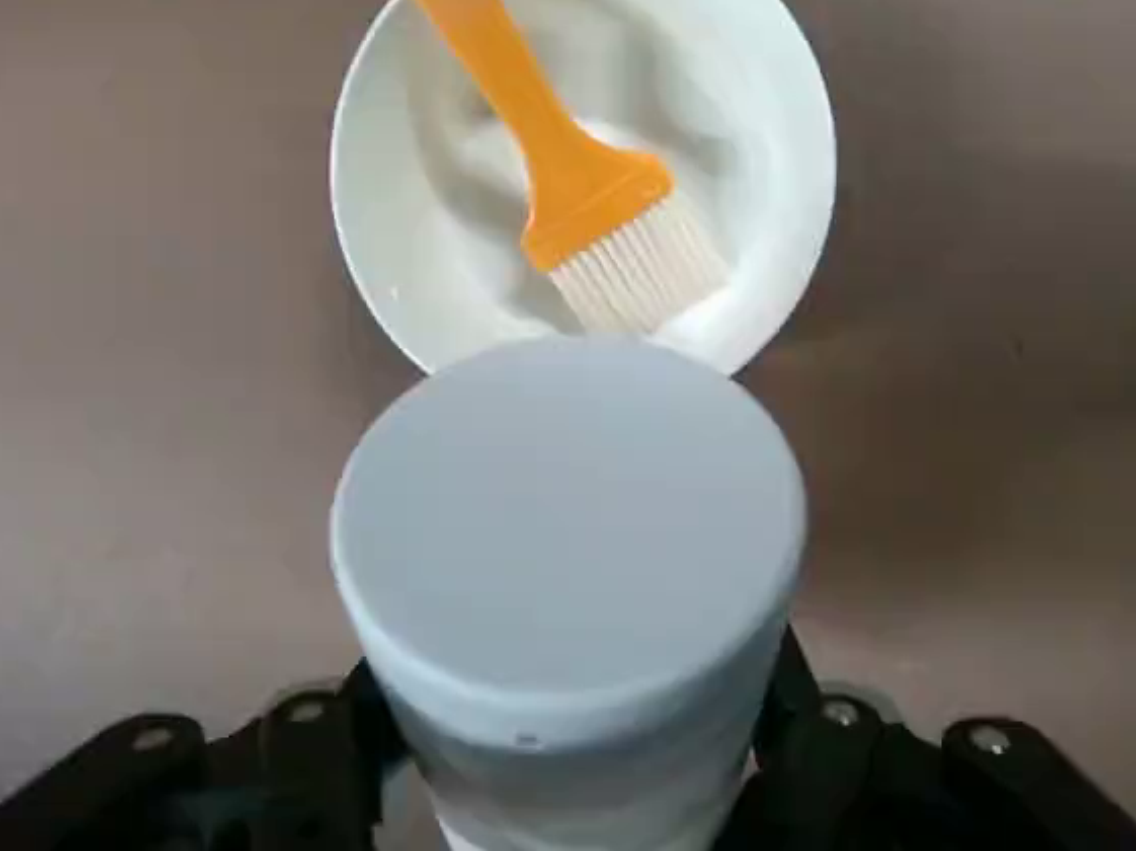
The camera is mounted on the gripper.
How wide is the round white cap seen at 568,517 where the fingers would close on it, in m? 0.055 metres
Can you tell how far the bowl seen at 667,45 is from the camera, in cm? 19.4 centimetres
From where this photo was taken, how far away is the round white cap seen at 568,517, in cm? 9.2 centimetres
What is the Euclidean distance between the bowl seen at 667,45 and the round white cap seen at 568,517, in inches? 5.6 inches
